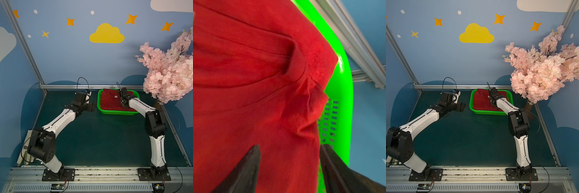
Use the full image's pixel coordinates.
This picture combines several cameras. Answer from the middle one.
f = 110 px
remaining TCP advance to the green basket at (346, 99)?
about 8.3 centimetres
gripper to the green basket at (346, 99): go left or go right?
right
